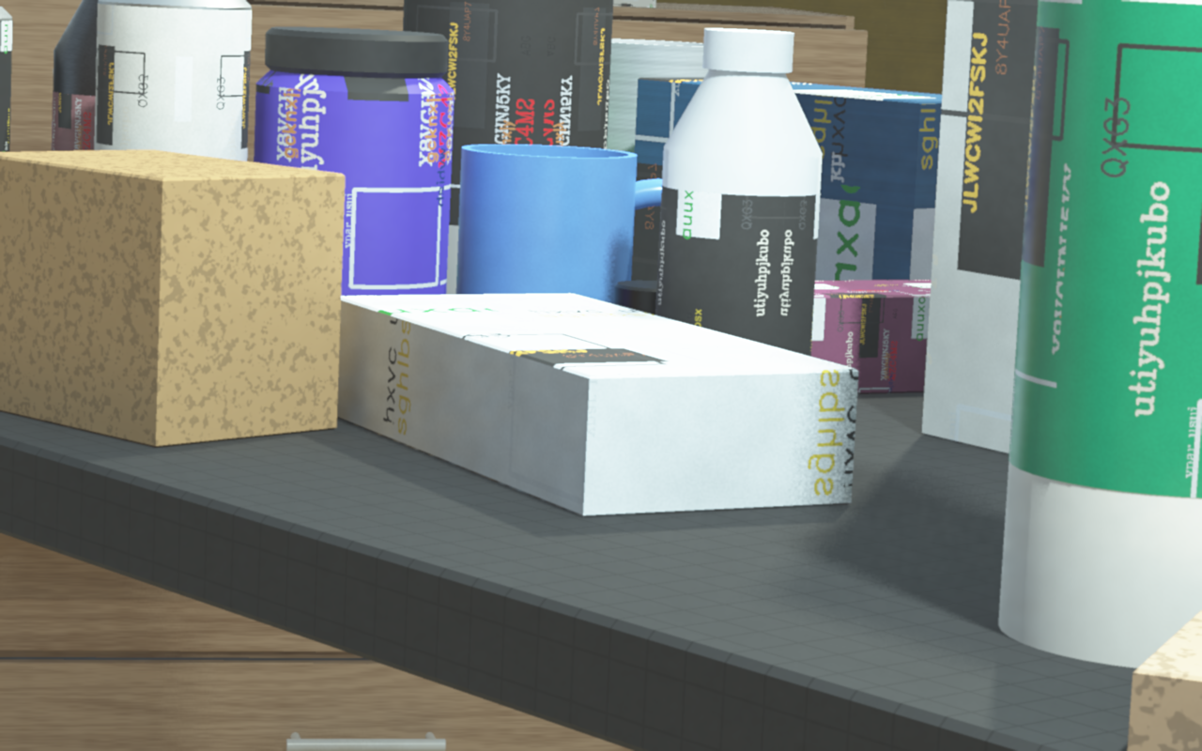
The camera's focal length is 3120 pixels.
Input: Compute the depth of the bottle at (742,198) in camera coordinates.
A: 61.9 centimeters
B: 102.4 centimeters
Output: B
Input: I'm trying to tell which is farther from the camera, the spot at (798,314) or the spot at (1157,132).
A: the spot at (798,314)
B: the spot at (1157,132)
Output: A
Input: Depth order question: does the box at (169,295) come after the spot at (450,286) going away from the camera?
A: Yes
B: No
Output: B
